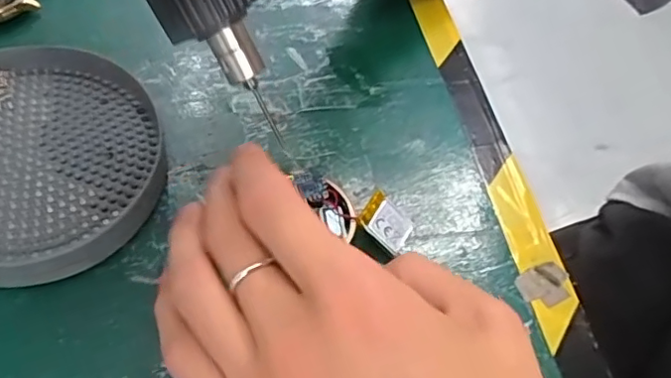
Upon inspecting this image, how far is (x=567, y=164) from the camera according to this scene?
1.390 m

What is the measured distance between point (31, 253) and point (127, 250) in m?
0.036

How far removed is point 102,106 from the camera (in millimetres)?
245

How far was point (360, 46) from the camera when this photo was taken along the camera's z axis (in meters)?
0.307

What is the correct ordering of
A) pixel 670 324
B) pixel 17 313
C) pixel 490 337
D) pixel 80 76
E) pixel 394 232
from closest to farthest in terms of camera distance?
pixel 490 337 < pixel 17 313 < pixel 394 232 < pixel 80 76 < pixel 670 324

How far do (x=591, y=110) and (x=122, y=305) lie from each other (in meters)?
1.377

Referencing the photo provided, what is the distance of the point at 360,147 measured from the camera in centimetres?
26.4

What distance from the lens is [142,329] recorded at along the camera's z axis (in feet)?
0.644

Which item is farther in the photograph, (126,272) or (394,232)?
(394,232)

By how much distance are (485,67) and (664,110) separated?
383 mm

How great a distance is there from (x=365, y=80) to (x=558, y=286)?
0.433 ft

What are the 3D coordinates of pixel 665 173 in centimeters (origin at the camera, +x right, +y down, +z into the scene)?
(24.0, -0.9, 45.5)

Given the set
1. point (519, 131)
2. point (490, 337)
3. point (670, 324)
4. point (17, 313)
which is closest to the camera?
point (490, 337)

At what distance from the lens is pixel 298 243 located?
156 mm

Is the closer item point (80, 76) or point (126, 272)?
point (126, 272)

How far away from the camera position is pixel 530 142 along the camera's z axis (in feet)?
4.663

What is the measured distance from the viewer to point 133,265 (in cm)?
20.9

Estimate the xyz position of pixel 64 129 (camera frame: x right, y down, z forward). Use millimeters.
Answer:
(-120, -27, 235)

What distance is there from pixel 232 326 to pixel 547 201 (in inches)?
52.03

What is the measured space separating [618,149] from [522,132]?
202mm

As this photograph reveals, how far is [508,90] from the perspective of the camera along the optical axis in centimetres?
144.3

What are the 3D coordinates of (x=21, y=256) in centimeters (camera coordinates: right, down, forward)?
(-12.0, 2.5, 19.5)

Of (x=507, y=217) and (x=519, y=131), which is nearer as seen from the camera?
(x=507, y=217)
